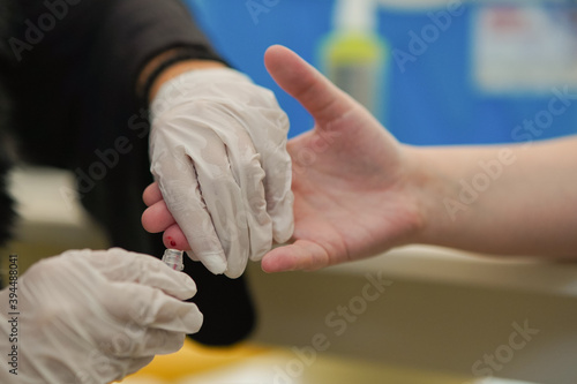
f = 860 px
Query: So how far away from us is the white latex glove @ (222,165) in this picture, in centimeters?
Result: 53.3 centimeters
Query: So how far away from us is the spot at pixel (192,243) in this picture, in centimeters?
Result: 52.4 centimeters
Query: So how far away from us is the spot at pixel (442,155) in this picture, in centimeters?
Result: 67.4 centimeters
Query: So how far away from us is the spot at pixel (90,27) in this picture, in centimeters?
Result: 75.9 centimeters
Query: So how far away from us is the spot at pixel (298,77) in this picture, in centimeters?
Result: 56.8 centimeters
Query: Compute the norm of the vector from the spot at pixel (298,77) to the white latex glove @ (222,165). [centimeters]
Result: 8.4 centimeters
